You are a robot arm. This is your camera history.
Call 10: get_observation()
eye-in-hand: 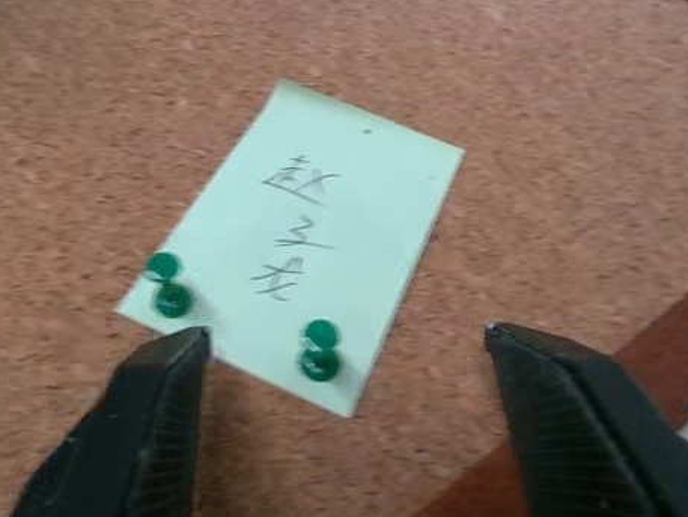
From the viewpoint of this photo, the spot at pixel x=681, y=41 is 19.6 cm away.
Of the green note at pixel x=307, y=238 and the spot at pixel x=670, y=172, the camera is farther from the spot at pixel x=670, y=172.
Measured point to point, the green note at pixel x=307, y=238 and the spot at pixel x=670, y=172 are 9.7 cm apart.
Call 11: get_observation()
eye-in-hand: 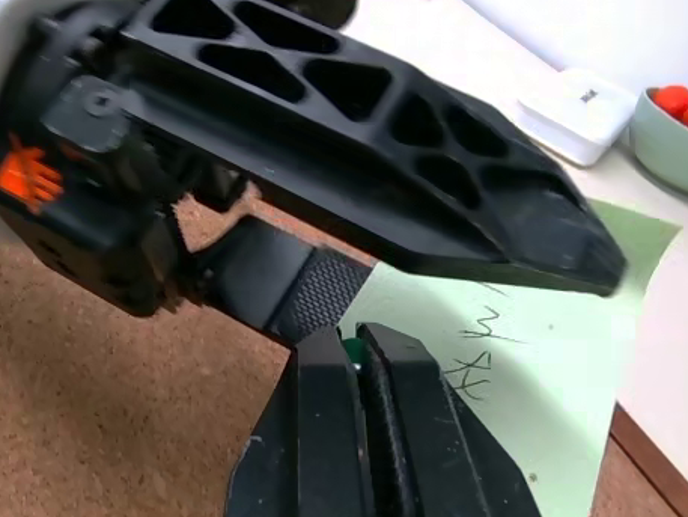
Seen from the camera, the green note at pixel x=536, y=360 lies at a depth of 12.3 cm.
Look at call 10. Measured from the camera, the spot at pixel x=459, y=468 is 10.7 cm away.
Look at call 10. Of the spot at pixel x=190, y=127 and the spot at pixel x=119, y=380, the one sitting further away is the spot at pixel x=190, y=127.
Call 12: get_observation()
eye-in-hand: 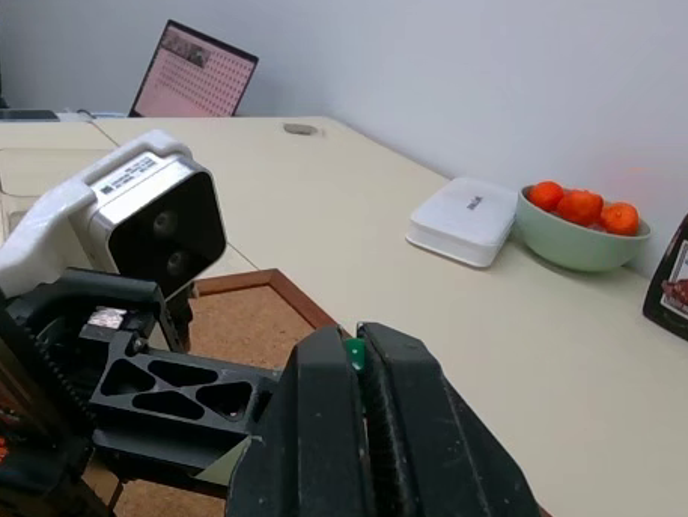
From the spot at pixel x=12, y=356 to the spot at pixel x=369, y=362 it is 6.6 cm.
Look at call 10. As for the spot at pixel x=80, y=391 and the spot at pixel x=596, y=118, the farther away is the spot at pixel x=596, y=118.
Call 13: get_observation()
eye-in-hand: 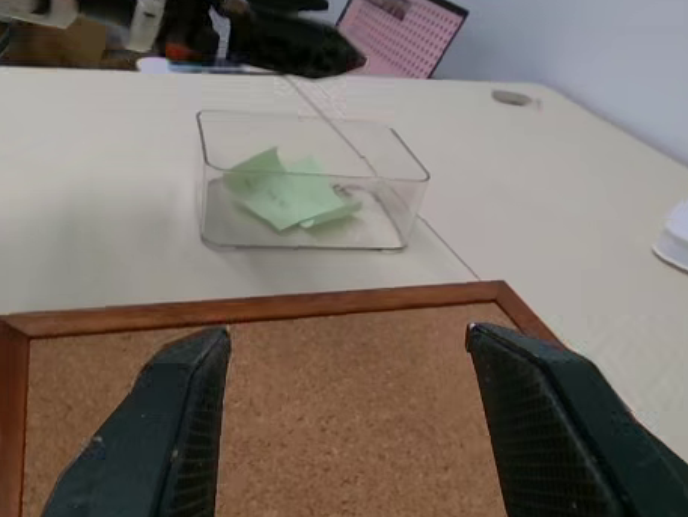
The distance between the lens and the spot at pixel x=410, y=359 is 30.7 cm.
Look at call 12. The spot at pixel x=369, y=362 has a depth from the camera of 8.4 cm.
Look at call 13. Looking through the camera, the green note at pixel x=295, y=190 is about 38.7 cm away.
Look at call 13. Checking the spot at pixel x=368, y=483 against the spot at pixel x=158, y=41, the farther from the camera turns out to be the spot at pixel x=158, y=41.
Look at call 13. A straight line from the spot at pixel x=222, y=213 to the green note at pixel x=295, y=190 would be 5.0 cm long.
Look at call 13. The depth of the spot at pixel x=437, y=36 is 97.2 cm.
